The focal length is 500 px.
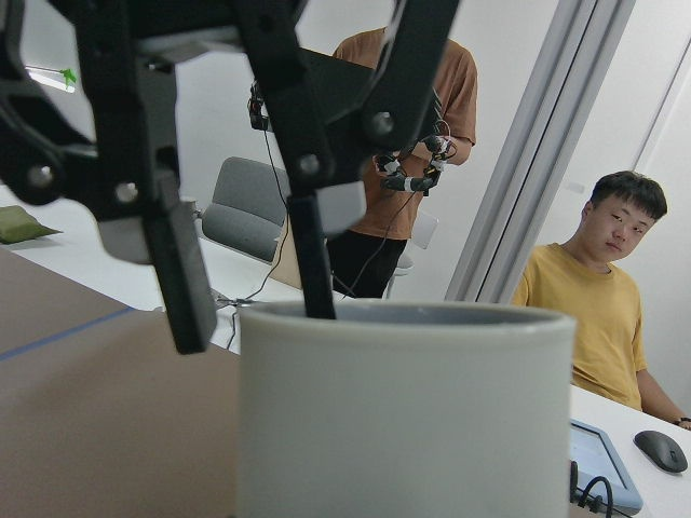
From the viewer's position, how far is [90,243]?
1.101 meters

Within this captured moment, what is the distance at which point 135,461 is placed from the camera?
405mm

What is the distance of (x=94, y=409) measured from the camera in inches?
17.65

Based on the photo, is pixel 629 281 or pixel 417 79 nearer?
pixel 417 79

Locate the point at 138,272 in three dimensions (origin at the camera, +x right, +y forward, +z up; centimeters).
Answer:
(-42.8, 102.8, -3.1)

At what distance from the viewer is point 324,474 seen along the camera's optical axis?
0.371ft

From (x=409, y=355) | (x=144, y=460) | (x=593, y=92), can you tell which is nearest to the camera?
(x=409, y=355)

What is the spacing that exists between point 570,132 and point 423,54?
39.4cm

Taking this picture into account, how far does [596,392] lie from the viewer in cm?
138.2

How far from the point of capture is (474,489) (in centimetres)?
11.4

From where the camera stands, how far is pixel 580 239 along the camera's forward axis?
1.516m

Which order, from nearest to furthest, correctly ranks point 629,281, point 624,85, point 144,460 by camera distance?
point 144,460, point 629,281, point 624,85

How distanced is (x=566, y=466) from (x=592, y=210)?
150.1cm

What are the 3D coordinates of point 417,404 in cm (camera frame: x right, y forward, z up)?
(1.5, 10.9, -3.2)

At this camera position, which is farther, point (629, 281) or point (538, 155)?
point (629, 281)

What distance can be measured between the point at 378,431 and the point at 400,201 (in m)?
1.472

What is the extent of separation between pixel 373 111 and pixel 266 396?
0.235 ft

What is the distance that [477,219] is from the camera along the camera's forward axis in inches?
19.16

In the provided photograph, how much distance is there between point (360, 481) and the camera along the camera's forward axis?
0.111 m

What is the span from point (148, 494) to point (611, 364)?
140.3 centimetres

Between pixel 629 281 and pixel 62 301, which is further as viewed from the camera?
pixel 629 281

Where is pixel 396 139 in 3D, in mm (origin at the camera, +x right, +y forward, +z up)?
(12, 115, 27)

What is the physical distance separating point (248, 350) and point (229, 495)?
328 mm
